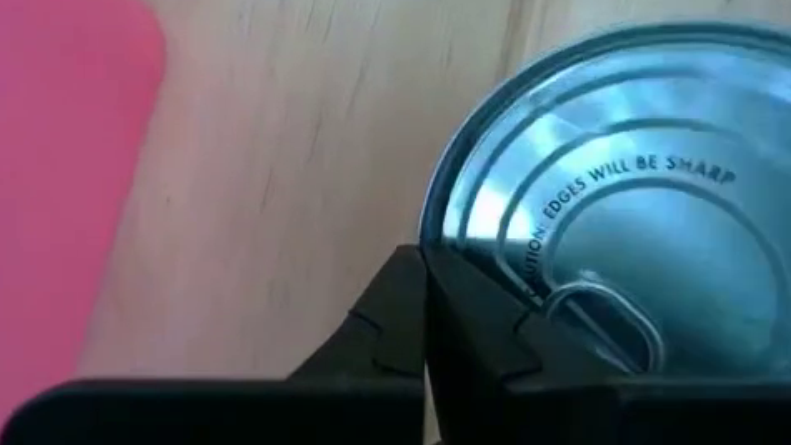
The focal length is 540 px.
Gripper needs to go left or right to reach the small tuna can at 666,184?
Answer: right
